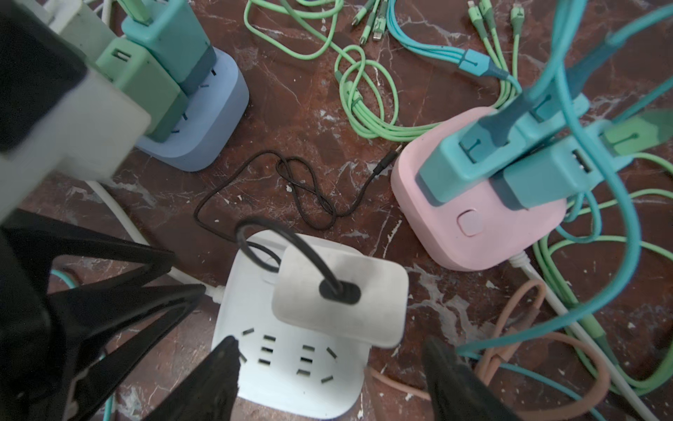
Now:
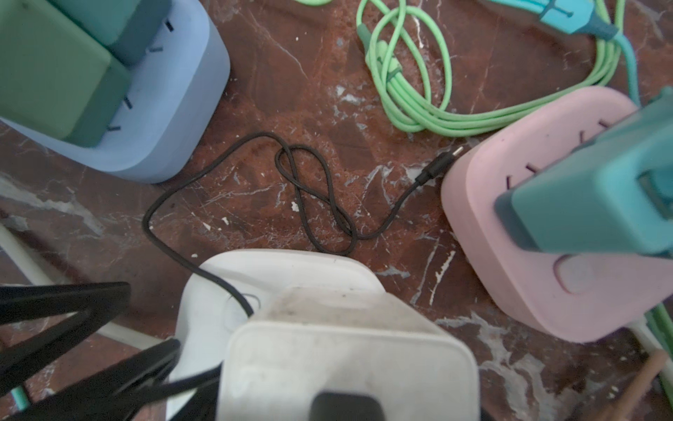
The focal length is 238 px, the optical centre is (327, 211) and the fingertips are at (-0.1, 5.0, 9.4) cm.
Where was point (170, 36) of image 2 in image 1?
[213, 78]
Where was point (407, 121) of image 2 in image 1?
[366, 131]
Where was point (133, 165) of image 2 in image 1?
[184, 154]
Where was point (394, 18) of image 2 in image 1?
[358, 67]
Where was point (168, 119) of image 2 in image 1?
[208, 127]
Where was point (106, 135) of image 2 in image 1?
[170, 135]
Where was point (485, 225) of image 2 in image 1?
[411, 192]
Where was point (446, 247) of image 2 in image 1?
[395, 217]
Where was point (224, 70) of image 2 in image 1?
[245, 100]
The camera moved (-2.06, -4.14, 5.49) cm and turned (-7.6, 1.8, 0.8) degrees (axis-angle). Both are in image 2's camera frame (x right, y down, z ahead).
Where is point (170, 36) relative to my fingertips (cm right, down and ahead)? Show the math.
Same point in image 1: (213, 78)
Lens distortion: small, but non-square pixels can throw off triangulation
Depth by eye ≈ 11.9 cm
Right of the camera ≈ -7.9 cm
Down from the camera ≈ -8.2 cm
Offset = (right, down, depth) − fingertips = (-7.9, -8.2, 11.9) − (-0.1, 5.0, 9.4) = (-7.8, -13.2, 2.5) cm
Between the fingers? no
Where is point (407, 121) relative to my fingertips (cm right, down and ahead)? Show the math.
Same point in image 1: (366, 131)
Lens distortion: small
Corrected for the turn = (366, 131) rotated by (7.6, -1.8, -0.8) degrees = (359, 94)
Parallax in x = 359 − 407 = -48 px
Pixels from centre = 359 − 327 = 32 px
Depth = (focal length × move right − pixels from centre × move ahead) ÷ parallax = (238 × (-2.06) − 32 × 5.49) ÷ (-48) = (-490.28 − 175.68) ÷ (-48) = -665.96 ÷ (-48) = 13.9 cm
Right of the camera ≈ 4.7 cm
Down from the camera ≈ -4.9 cm
Offset = (right, down, depth) − fingertips = (4.7, -4.9, 13.9) − (-0.1, 5.0, 9.4) = (4.8, -9.9, 4.5) cm
Between the fingers? no
